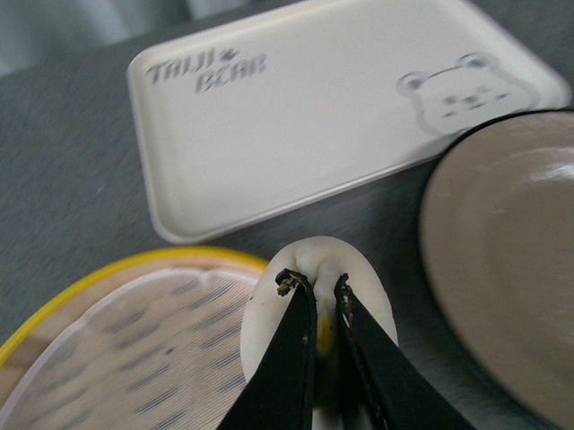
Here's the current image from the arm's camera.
Estimate depth: point column 352, row 235. [inches] Roughly is fine. Don't use digits.
=> Eleven inches.
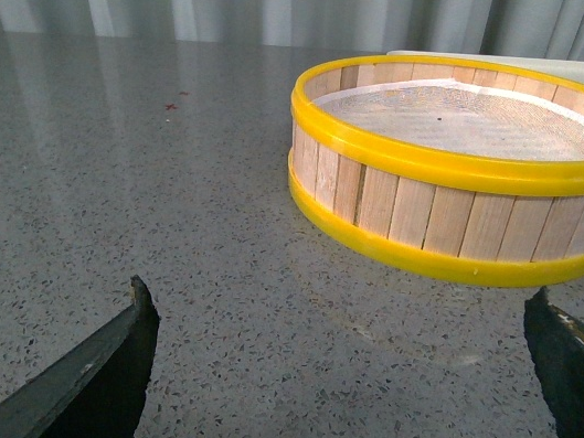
Estimate depth: point column 23, row 271. [inches] Roughly is fine. Don't use digits.
=> Nine inches.
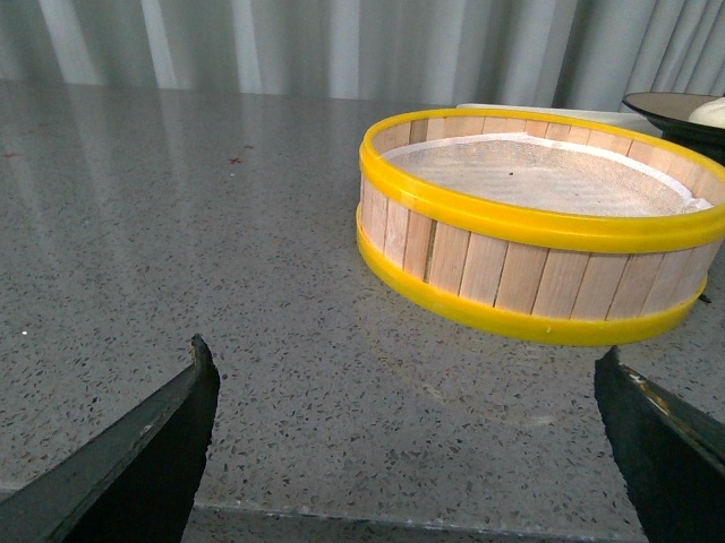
Estimate depth: point column 278, row 308. [inches] Roughly is fine. Don't use digits.
=> Nine inches.
